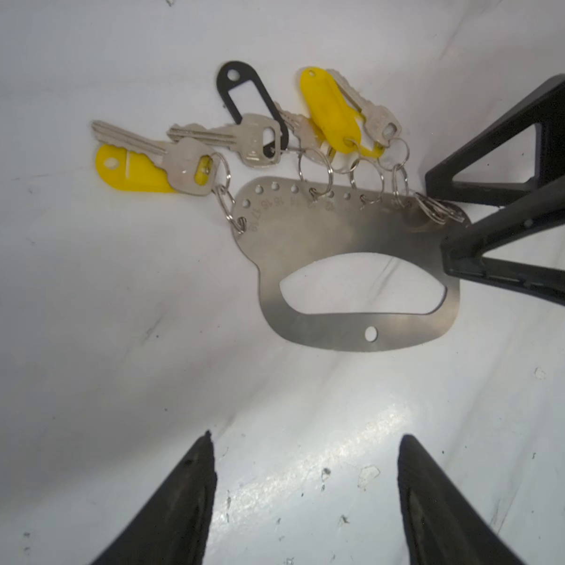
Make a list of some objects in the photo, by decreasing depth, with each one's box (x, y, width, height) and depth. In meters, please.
silver key: [327, 69, 75, 77], 0.191 m
yellow plastic key tag: [299, 67, 85, 90], 0.177 m
silver key: [274, 102, 51, 47], 0.174 m
black plastic key tag: [216, 61, 73, 97], 0.163 m
silver key: [167, 114, 114, 54], 0.162 m
silver key: [91, 121, 127, 75], 0.148 m
yellow plastic key tag: [96, 145, 115, 48], 0.141 m

